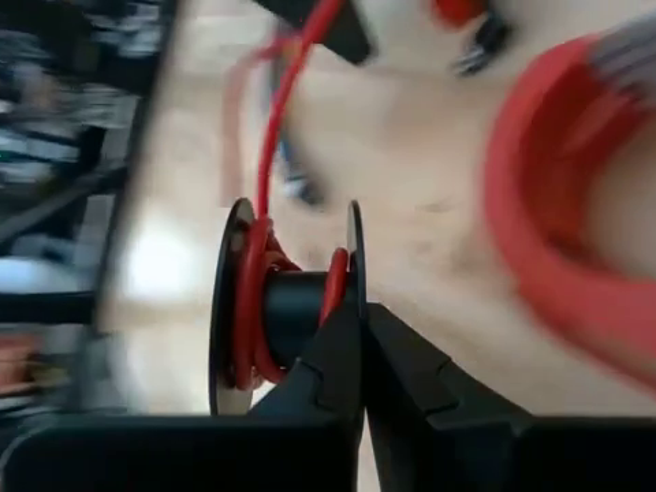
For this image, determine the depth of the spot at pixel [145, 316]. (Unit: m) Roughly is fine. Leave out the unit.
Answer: 0.55
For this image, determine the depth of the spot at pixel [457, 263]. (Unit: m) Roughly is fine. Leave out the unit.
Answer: 0.21
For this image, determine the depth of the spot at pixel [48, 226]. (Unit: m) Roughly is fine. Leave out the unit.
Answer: 0.60
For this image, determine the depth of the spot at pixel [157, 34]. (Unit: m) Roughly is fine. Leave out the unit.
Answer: 0.60
